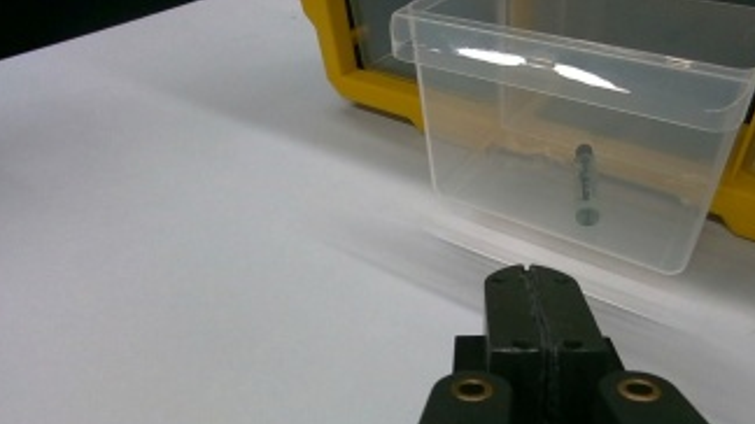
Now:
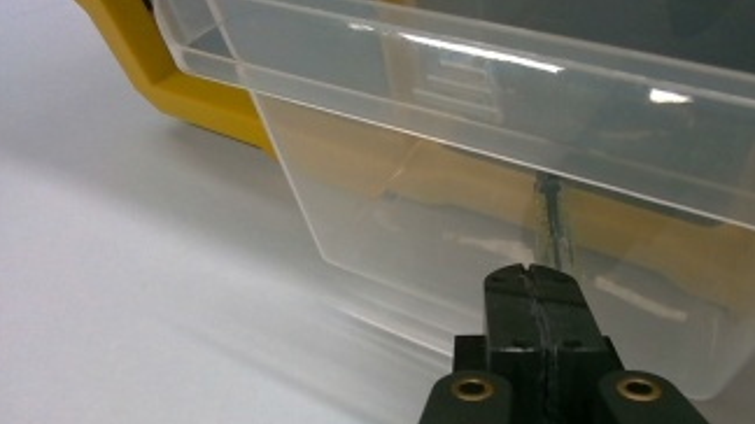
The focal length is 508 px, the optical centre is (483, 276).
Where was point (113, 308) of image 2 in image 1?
[319, 197]
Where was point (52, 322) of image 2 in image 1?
[282, 202]
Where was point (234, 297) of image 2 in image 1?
[395, 196]
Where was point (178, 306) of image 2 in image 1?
[360, 198]
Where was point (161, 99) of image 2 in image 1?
[346, 85]
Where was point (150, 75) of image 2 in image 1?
[341, 69]
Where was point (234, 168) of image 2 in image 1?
[387, 132]
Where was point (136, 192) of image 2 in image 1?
[324, 141]
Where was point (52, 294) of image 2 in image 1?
[279, 189]
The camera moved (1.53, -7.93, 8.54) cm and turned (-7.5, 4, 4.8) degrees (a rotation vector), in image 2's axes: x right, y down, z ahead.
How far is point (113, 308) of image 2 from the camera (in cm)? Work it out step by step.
Match in image 1: (319, 197)
Lens distortion: small
Without the rotation = (319, 197) rotated by (7.5, -4, -4.8) degrees = (264, 141)
Shift in y = 141 - 308 = -167 px
Pixels from centre = 141 - 276 = -135 px
Depth = (focal length * move down - pixels from centre * move ahead) / shift = (508 * (-7.93) - (-135) * 8.54) / (-167) = (-4028.44 - (-1152.9)) / (-167) = -2875.54 / (-167) = 17.2 cm
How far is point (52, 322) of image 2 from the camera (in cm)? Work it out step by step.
Match in image 1: (282, 202)
Lens distortion: small
Without the rotation = (282, 202) rotated by (7.5, -4, -4.8) degrees = (225, 149)
Shift in x = 225 - 52 = 173 px
Pixels from centre = 225 - 483 = -258 px
Depth = (focal length * move right - pixels from centre * move ahead) / shift = (508 * 1.53 - (-258) * 8.54) / 173 = (777.24 - (-2203.32)) / 173 = 2980.56 / 173 = 17.2 cm
